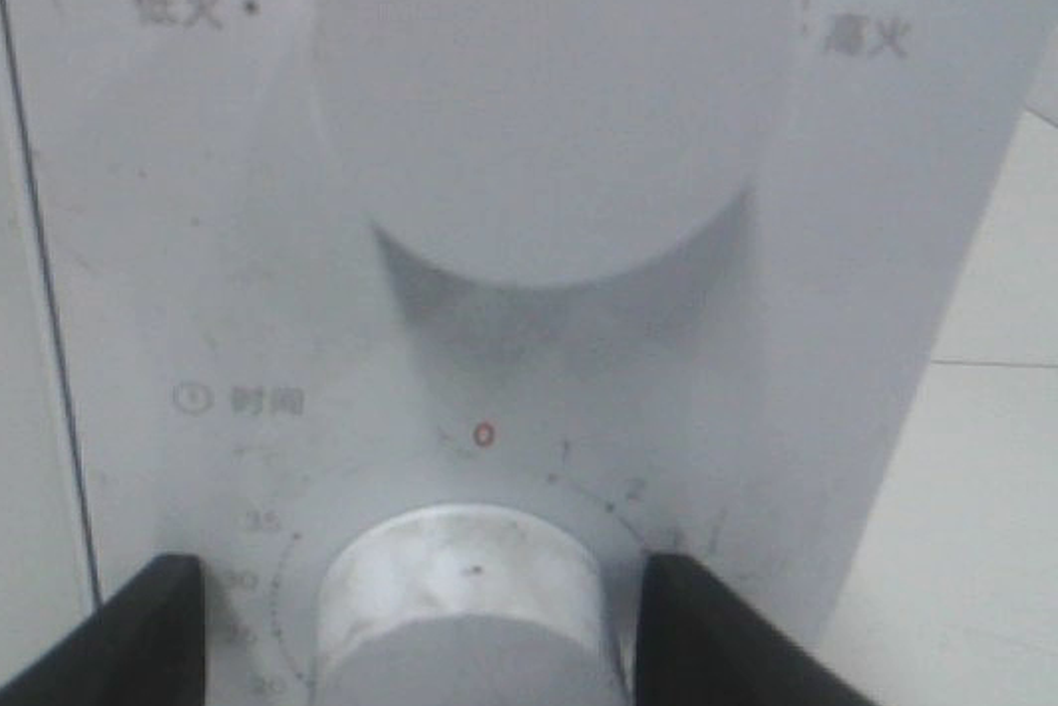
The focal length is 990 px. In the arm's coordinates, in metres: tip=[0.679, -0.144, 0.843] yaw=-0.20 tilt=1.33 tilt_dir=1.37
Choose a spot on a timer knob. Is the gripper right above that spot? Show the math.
Timer knob: pixel (462, 661)
Going straight down, the gripper lands at: (424, 622)
Error right in the picture ≈ 0.004 m
Error up in the picture ≈ -0.013 m
Picture right, in the arm's axes = (cos(yaw), sin(yaw)) = (cos(-0.20), sin(-0.20)) = (0.980, -0.199)
Picture up, in the arm's axes = (-sin(yaw), cos(yaw)) = (0.199, 0.980)
Move = error right × picture right + error up × picture up = 0.004 × (0.980, -0.199) + (-0.013) × (0.199, 0.980) = (0.001, -0.014) m
New position = tip + move = (0.679, -0.144) + (0.001, -0.014) = (0.680, -0.158) m
Length of the move = √(0.001² + (-0.014)²) = 0.014 m
Lined up (within 0.02 m)? 0.014 < 0.02, so yes
